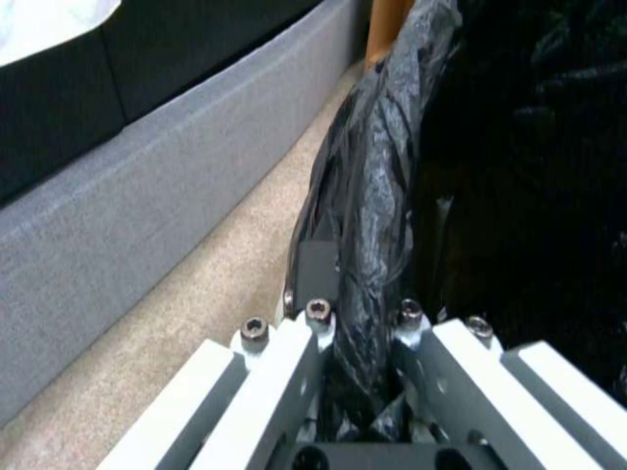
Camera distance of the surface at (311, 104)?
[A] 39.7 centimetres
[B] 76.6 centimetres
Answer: B
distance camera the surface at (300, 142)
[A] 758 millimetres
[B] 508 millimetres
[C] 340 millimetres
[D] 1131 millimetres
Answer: A
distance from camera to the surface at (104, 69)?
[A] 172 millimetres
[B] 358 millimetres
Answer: B
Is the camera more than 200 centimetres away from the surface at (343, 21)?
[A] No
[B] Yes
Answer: A
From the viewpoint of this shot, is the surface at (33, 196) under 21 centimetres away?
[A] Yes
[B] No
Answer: B
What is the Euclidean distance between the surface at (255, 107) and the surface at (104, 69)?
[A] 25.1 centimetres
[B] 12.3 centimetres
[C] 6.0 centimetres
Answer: A
